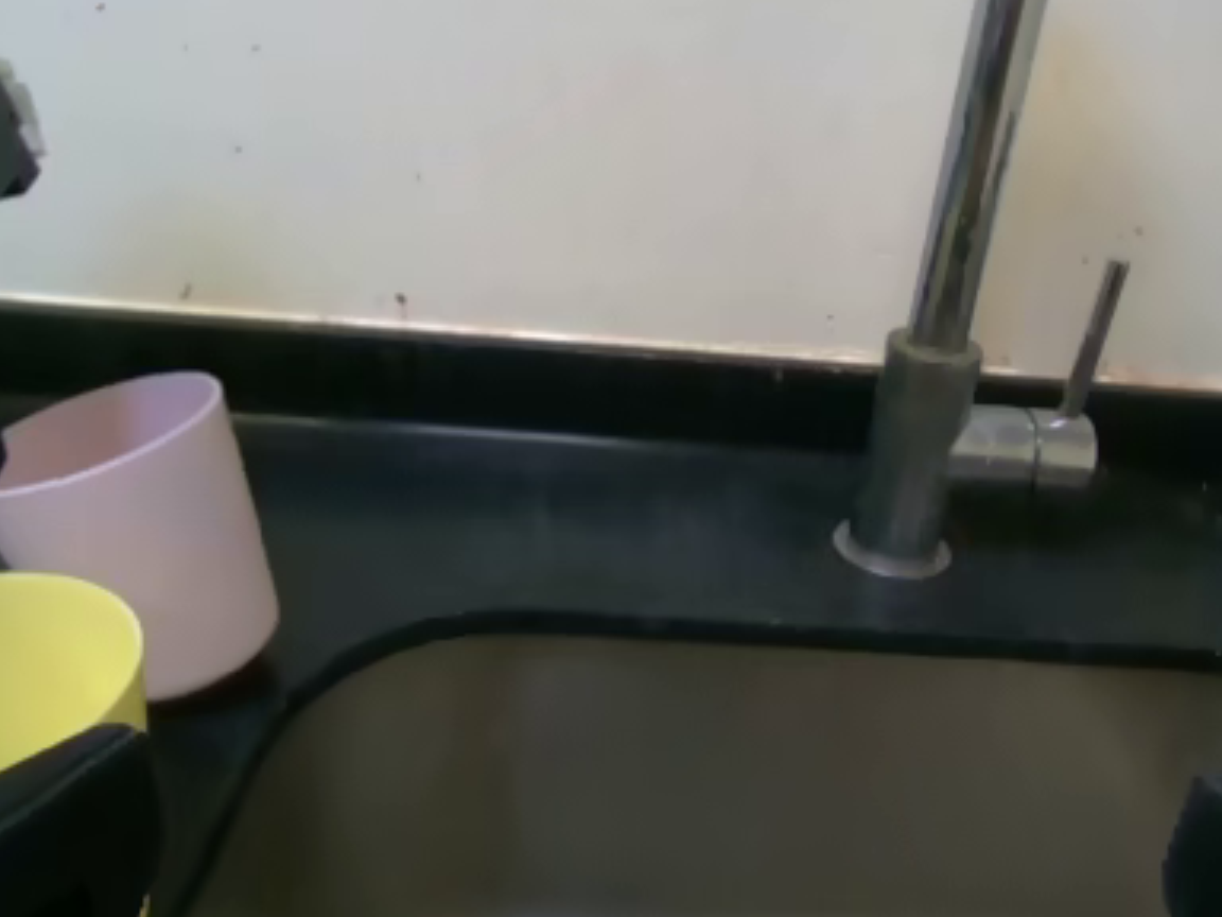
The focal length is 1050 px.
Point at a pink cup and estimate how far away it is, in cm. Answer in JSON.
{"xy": [112, 507], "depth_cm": 28.4}
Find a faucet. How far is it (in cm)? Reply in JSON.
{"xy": [940, 440], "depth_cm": 39.7}
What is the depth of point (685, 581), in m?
0.411
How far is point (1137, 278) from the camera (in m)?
0.494
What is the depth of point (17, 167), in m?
0.288
